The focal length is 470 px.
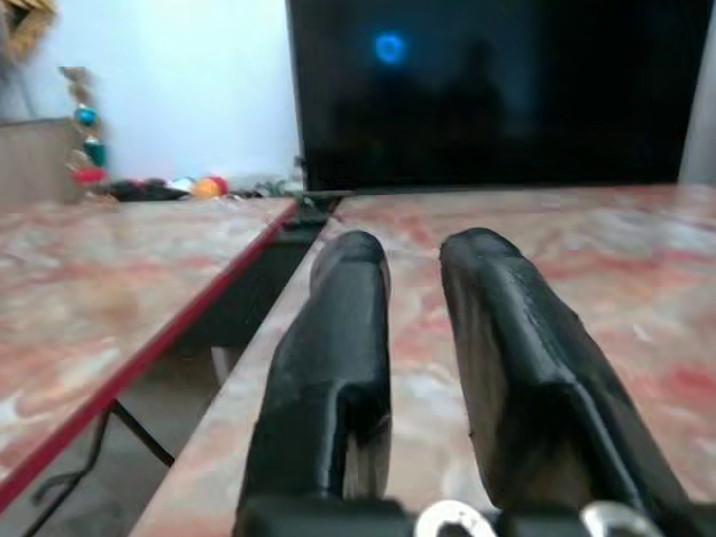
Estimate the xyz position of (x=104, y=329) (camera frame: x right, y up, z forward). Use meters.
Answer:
(-0.248, -0.061, 0.450)

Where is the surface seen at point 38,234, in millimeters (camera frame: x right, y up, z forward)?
(-580, 61, 831)

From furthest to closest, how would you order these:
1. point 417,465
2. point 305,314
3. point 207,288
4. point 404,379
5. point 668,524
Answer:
point 207,288, point 404,379, point 417,465, point 305,314, point 668,524

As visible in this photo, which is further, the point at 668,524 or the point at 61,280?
the point at 61,280

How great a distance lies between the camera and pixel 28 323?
475 millimetres

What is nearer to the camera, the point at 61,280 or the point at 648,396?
the point at 648,396

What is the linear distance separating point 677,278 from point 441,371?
0.302m

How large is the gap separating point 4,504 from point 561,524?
1.156ft

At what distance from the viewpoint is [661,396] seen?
0.301m

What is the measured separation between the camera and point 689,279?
1.523ft

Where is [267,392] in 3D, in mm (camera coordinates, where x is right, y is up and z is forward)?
(-14, -20, 72)

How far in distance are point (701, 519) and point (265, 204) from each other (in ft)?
2.983

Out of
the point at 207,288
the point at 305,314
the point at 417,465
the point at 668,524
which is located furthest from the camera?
the point at 207,288

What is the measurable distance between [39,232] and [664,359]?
97.2 centimetres

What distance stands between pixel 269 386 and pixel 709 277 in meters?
0.544

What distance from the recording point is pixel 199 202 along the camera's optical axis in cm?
97.2

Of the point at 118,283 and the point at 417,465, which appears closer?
the point at 417,465

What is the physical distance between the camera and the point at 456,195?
2.884 feet

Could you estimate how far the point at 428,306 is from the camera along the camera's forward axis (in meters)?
0.445

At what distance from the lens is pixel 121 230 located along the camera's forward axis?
0.820 meters

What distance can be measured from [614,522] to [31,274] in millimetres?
733

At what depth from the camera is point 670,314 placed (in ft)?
1.316

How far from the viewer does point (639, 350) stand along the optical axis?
35.2cm
